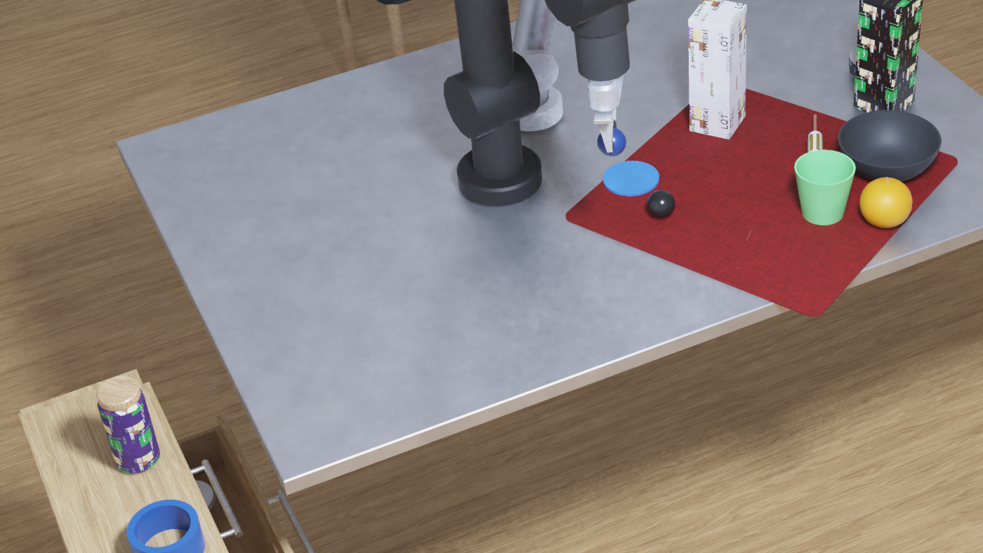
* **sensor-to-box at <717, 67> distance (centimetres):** 271
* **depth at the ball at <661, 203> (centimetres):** 262
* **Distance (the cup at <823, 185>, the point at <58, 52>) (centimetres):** 265
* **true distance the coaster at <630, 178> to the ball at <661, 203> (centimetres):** 12
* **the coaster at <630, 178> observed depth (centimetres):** 272
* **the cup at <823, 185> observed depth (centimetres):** 254
